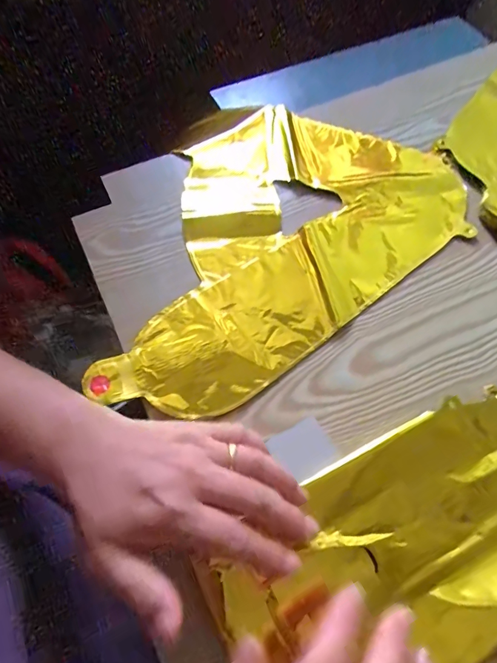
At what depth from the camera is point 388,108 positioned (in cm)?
51.5

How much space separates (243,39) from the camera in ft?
1.570

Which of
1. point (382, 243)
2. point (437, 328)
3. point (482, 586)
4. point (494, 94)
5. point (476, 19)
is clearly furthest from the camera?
point (476, 19)

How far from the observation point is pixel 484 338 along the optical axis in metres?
0.344

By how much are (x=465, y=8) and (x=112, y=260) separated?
2.206ft

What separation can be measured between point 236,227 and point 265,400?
17.6 centimetres

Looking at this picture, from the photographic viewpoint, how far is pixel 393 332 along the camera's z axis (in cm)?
34.4

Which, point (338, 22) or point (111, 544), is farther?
point (338, 22)

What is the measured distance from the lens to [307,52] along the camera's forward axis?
570mm

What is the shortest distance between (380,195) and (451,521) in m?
0.305

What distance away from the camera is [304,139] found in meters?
0.449

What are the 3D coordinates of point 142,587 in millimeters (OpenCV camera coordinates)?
(-54, 130, 202)

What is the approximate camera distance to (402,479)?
0.943ft

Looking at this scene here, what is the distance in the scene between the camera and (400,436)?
0.298 metres

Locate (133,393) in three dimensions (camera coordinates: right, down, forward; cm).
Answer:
(-8.9, 4.8, 31.0)

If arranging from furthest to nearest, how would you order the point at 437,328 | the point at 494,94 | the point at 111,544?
1. the point at 494,94
2. the point at 437,328
3. the point at 111,544

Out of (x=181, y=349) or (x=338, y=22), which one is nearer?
(x=181, y=349)

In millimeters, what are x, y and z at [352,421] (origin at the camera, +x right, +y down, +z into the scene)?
(80, 70, 309)

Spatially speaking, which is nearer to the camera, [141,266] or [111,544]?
[111,544]

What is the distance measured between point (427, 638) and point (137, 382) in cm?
25.2

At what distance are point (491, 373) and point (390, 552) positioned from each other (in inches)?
6.58

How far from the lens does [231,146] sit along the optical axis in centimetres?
44.5

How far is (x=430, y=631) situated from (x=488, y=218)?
14.21 inches
